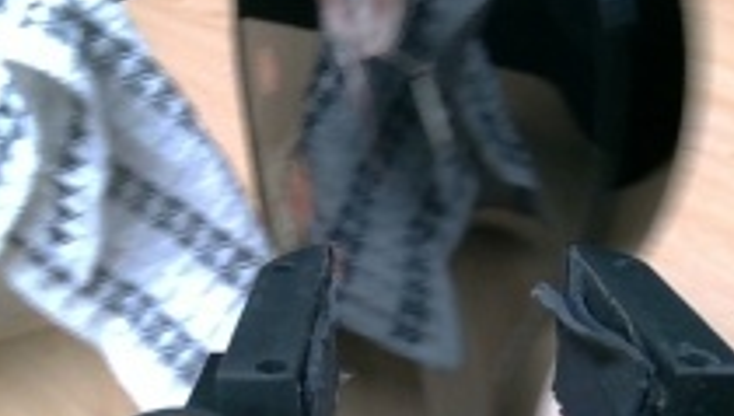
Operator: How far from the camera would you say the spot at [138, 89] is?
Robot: 10.0 inches.
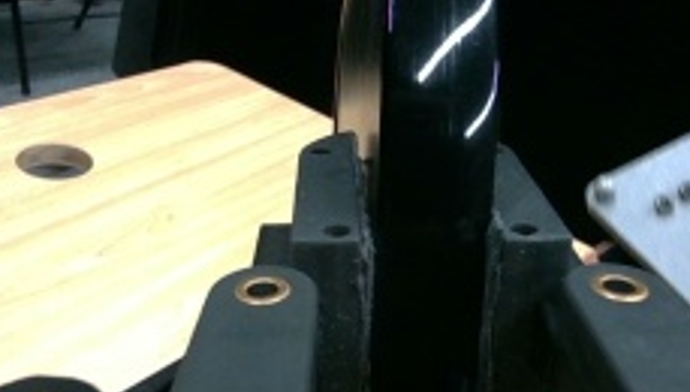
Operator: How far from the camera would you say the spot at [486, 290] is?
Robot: 3.3 inches.
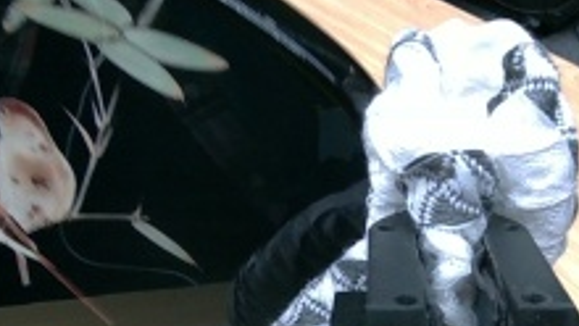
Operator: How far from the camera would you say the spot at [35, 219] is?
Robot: 6.3 inches.
